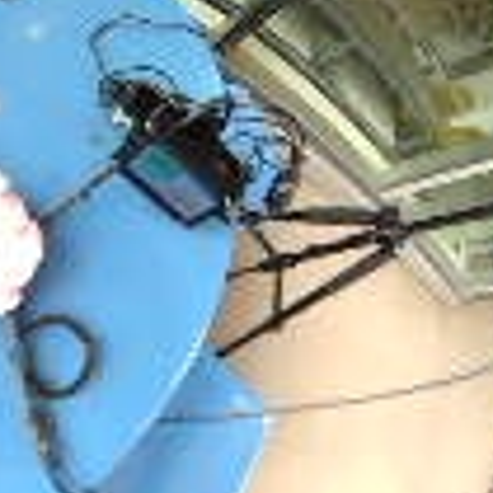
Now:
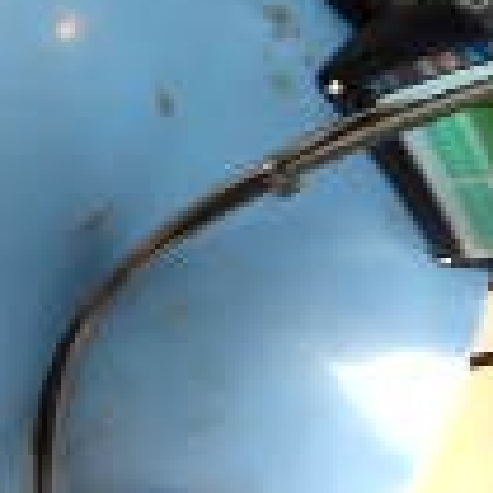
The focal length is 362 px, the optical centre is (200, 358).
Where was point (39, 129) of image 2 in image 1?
[17, 169]
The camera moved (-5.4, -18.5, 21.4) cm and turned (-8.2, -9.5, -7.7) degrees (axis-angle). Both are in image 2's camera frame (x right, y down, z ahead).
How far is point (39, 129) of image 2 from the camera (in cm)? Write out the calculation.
Same point in image 1: (17, 169)
Lens distortion: too large to triangulate
Depth by eye ≈ 9.3 cm
